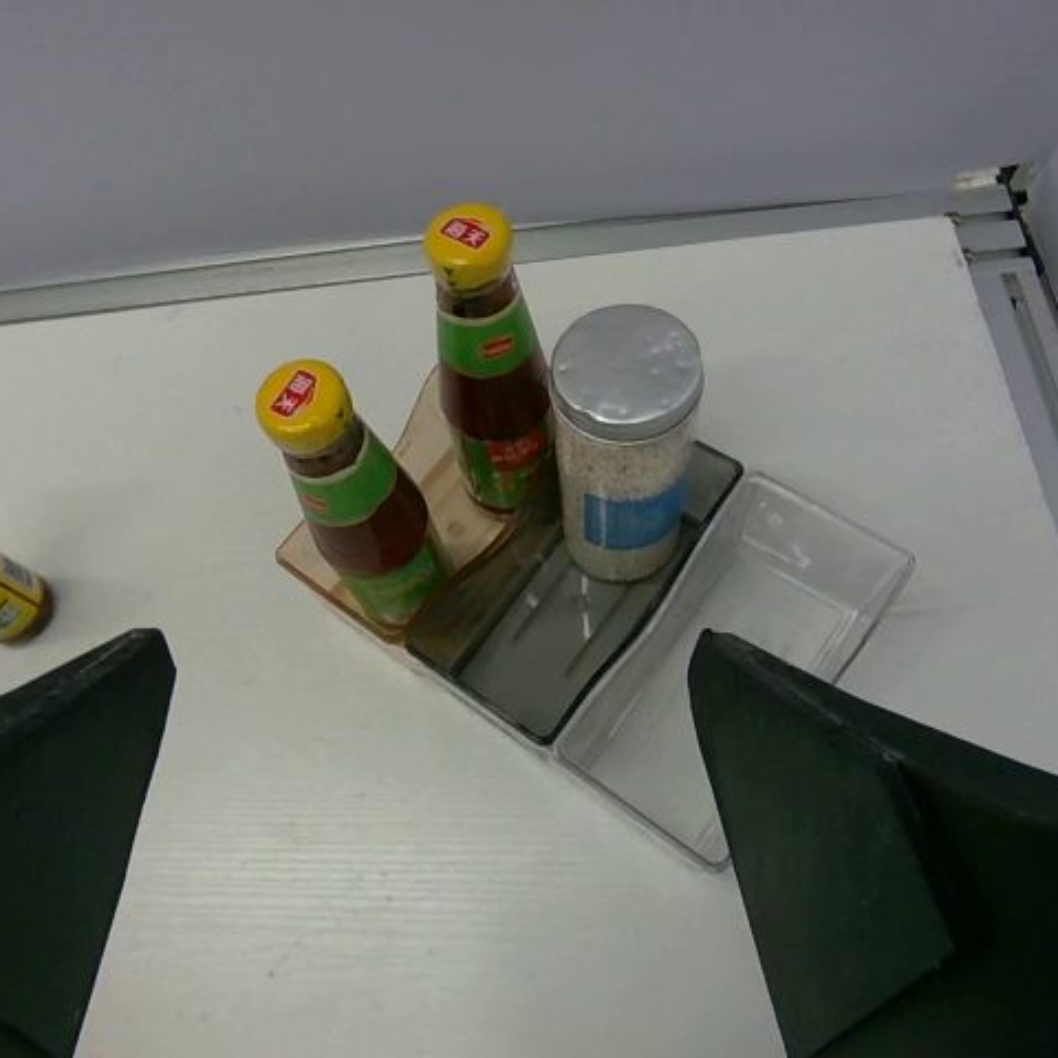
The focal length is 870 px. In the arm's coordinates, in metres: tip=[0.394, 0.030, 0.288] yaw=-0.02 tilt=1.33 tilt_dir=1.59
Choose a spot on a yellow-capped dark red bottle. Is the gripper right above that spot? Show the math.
Yellow-capped dark red bottle: pixel (366, 512)
Spot straight below the gripper: (538, 846)
Error right in the image ≈ -0.051 m
Error up in the image ≈ 0.109 m
Image right, in the arm's axes = (cos(yaw), sin(yaw)) = (cos(-0.02), sin(-0.02)) = (1.000, -0.020)
Image up, in the arm's axes = (-sin(yaw), cos(yaw)) = (0.020, 1.000)
Move = error right · image right + error up · image up = -0.051 · (1.000, -0.020) + 0.109 · (0.020, 1.000) = (-0.049, 0.110) m
Goal = tip + move = (0.394, 0.030) + (-0.049, 0.110) = (0.345, 0.140) m
Length of the move = √((-0.049)² + 0.110²) = 0.120 m
Lined up (within 0.02 m)? 0.120 ≥ 0.02, so no
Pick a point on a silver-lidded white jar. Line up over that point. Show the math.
Silver-lidded white jar: pixel (624, 364)
Spot straight below the gripper: (538, 846)
Error right in the image ≈ 0.051 m
Error up in the image ≈ 0.152 m
Image right, in the arm's axes = (cos(yaw), sin(yaw)) = (cos(-0.02), sin(-0.02)) = (1.000, -0.020)
Image up, in the arm's axes = (-sin(yaw), cos(yaw)) = (0.020, 1.000)
Move = error right · image right + error up · image up = 0.051 · (1.000, -0.020) + 0.152 · (0.020, 1.000) = (0.054, 0.151) m
Goal = tip + move = (0.394, 0.030) + (0.054, 0.151) = (0.448, 0.181) m
Length of the move = √(0.054² + 0.151²) = 0.160 m
Lined up before moving (within 0.02 m)? 0.160 ≥ 0.02, so no
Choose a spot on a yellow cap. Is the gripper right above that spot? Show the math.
Yellow cap: pixel (468, 236)
Spot straight below the gripper: (538, 846)
Error right in the image ≈ -0.002 m
Error up in the image ≈ 0.186 m
Image right, in the arm's axes = (cos(yaw), sin(yaw)) = (cos(-0.02), sin(-0.02)) = (1.000, -0.020)
Image up, in the arm's axes = (-sin(yaw), cos(yaw)) = (0.020, 1.000)
Move = error right · image right + error up · image up = -0.002 · (1.000, -0.020) + 0.186 · (0.020, 1.000) = (0.002, 0.186) m
Goal = tip + move = (0.394, 0.030) + (0.002, 0.186) = (0.396, 0.216) m
Length of the move = √(0.002² + 0.186²) = 0.186 m
Lined up (within 0.02 m)? 0.186 ≥ 0.02, so no
